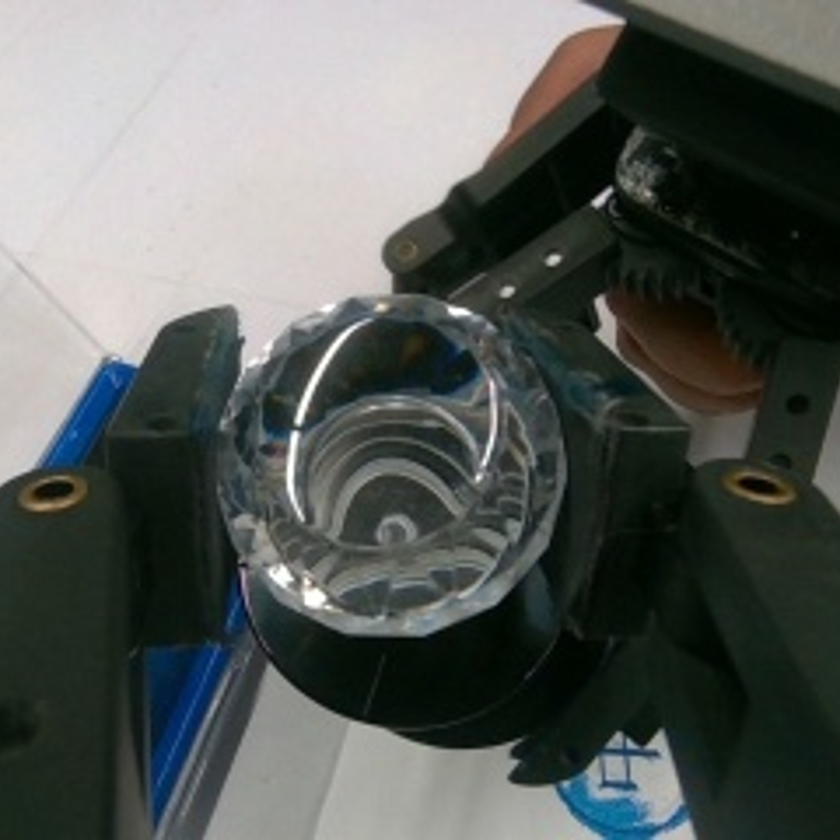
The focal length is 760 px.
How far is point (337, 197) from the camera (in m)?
0.33
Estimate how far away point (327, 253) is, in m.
0.31
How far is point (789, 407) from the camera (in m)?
0.13
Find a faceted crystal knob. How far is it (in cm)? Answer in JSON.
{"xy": [372, 467], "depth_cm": 9.4}
